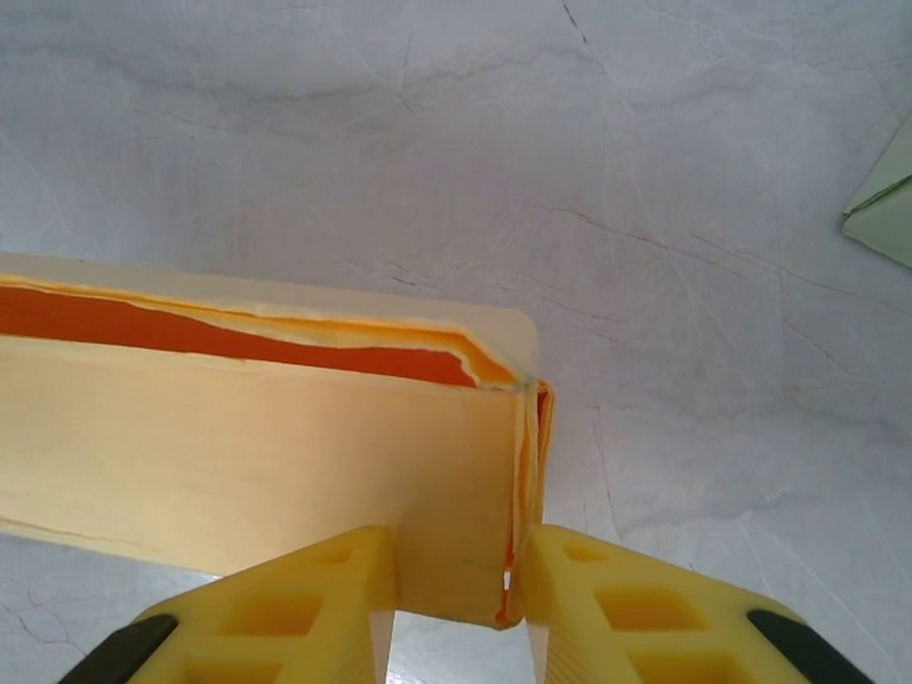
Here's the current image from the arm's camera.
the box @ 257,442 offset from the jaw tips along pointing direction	0.4 in.
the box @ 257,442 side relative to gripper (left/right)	Left.
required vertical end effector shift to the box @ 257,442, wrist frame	Up 0.6 in.
